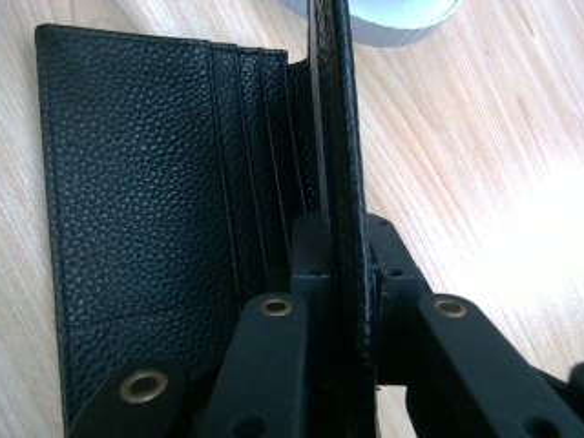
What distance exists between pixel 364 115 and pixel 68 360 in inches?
6.05

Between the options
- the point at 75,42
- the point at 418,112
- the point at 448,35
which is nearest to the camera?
the point at 75,42

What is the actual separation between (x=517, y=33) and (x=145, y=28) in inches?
9.85

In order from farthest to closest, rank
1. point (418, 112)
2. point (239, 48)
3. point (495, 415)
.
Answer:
1. point (418, 112)
2. point (239, 48)
3. point (495, 415)

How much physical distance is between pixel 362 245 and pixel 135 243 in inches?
2.69

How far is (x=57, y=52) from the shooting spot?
11.3 centimetres

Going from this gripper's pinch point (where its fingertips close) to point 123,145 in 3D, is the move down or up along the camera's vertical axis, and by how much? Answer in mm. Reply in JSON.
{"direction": "up", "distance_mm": 28}

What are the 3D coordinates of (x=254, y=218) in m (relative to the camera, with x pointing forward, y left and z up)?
(0.144, 0.013, 0.000)

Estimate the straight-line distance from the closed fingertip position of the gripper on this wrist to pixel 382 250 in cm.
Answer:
2.9

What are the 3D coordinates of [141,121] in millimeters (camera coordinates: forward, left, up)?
(123, 46, 30)

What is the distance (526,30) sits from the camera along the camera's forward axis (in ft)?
0.904

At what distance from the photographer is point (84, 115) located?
111 millimetres

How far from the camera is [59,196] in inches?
4.13

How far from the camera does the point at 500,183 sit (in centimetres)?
22.7

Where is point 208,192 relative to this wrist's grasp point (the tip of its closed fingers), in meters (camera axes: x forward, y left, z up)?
(0.022, 0.040, 0.015)

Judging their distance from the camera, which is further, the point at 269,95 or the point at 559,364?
the point at 559,364

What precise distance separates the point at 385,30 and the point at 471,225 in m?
0.110

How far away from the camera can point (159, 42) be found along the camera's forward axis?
13.3cm

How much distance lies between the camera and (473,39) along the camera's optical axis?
0.244m

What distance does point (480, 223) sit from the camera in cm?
21.2

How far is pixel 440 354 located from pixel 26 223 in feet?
0.396

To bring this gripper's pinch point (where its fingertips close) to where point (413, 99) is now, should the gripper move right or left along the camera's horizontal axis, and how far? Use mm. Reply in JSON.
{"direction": "right", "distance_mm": 52}

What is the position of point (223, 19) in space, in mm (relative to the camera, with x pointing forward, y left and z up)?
(168, 29, 85)

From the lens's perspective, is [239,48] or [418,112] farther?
[418,112]

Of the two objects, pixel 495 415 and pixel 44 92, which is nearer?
pixel 495 415

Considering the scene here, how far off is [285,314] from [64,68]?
0.309 feet

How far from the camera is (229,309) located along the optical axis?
12.8 cm
